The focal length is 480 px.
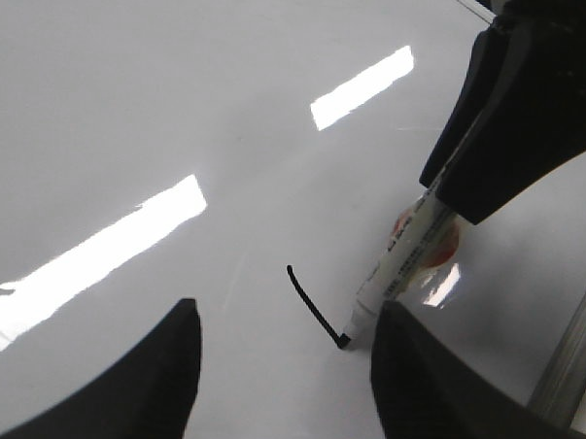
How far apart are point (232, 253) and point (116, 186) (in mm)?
65

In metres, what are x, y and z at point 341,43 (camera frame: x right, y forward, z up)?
(0.037, 0.358, 0.133)

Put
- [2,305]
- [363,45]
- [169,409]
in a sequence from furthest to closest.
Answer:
[363,45], [2,305], [169,409]

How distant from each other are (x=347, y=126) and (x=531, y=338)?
0.527ft

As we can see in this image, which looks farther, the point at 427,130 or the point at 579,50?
the point at 427,130

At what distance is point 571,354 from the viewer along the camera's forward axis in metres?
0.269

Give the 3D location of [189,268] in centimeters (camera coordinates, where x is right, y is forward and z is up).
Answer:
(-4.8, 22.1, -2.2)

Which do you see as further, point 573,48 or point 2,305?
point 2,305

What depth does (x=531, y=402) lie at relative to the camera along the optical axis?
9.69 inches

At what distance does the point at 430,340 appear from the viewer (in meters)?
0.095

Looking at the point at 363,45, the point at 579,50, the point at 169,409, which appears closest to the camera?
the point at 169,409

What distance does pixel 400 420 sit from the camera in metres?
0.096

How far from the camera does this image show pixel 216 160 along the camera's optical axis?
0.848 ft

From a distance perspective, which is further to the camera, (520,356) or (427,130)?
(427,130)

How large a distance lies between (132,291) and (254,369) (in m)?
0.061

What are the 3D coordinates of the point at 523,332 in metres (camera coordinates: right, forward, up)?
(0.123, 0.263, -0.060)

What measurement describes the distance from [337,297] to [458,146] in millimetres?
91

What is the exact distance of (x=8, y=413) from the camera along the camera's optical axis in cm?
17.0

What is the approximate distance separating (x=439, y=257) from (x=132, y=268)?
13.8cm

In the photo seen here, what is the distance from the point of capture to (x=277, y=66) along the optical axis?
31.8 centimetres

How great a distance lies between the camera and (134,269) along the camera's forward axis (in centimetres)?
21.2

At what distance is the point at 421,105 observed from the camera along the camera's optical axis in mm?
349

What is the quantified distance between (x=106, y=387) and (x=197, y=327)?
3.5cm
